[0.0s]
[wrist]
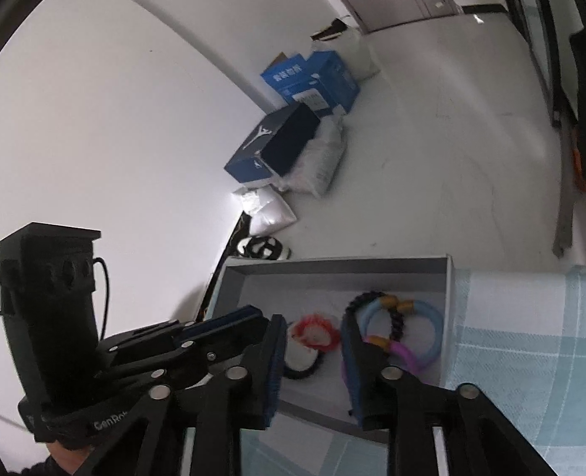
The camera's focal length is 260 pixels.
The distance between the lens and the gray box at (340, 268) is 16 centimeters.
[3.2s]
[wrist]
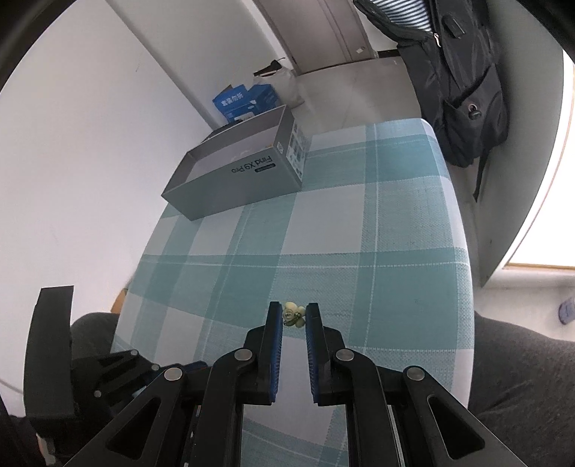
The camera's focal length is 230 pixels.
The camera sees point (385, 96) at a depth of 111 centimeters.
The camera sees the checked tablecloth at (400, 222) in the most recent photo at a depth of 17 centimeters.
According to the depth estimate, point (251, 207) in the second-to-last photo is 101 centimeters from the camera.
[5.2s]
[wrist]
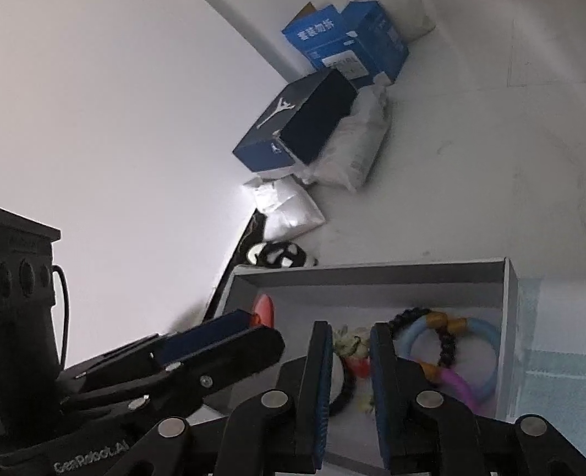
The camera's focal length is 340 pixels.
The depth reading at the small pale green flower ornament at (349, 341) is 21 centimeters.
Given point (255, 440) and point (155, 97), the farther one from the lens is point (155, 97).
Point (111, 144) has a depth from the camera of 82 centimeters.
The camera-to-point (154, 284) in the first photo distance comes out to 86 centimeters.
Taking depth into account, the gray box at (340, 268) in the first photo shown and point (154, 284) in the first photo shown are 90 centimeters apart.
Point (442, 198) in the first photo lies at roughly 63 centimeters from the camera.
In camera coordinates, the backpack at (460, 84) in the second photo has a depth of 22 centimeters.
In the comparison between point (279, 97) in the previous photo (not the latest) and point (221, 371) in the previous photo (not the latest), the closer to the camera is point (221, 371) in the previous photo (not the latest).
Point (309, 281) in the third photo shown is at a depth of 21 centimeters.
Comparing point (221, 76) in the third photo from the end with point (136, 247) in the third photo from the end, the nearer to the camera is point (136, 247) in the third photo from the end.
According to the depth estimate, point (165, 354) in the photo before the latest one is 21 centimeters from the camera.
